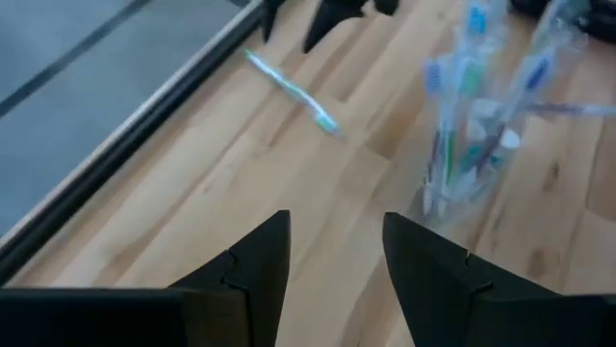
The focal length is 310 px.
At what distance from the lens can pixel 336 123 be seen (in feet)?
1.367

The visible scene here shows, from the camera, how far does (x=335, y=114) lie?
42.4cm

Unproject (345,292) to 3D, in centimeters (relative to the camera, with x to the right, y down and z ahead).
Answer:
(3.7, 12.3, 32.9)

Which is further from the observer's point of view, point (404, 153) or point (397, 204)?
point (404, 153)

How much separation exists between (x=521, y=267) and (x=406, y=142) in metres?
0.194

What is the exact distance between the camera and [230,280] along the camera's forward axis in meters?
0.061

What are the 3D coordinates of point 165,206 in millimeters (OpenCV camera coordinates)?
(-169, 36, 362)

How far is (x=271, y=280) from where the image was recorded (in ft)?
0.248

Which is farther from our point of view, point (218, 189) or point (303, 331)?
point (218, 189)

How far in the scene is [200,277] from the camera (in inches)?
2.46

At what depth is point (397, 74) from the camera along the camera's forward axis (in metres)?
0.456

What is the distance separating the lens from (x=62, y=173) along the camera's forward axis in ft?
4.333

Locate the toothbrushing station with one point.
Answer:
[477,115]

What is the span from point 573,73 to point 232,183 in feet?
1.729

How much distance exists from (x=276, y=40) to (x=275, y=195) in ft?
0.835

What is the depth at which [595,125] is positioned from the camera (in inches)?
16.84

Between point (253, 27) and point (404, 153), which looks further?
point (253, 27)

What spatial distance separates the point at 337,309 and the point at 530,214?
0.259 metres
